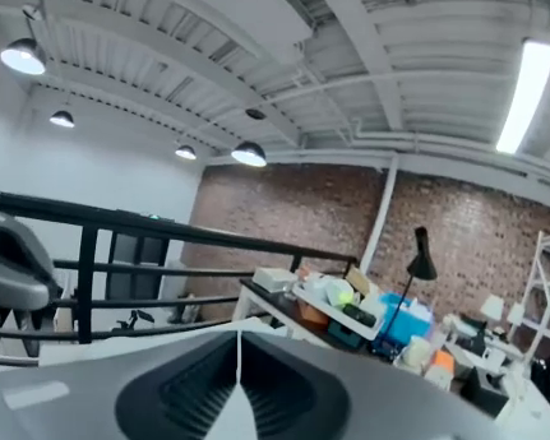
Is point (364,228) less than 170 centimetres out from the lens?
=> no
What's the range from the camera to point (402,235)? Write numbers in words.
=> two hundred forty-seven centimetres
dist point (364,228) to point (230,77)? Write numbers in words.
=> two hundred eighty-nine centimetres
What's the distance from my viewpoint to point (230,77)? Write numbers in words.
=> two hundred thirty-five centimetres
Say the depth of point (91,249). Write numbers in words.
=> fifty-one centimetres
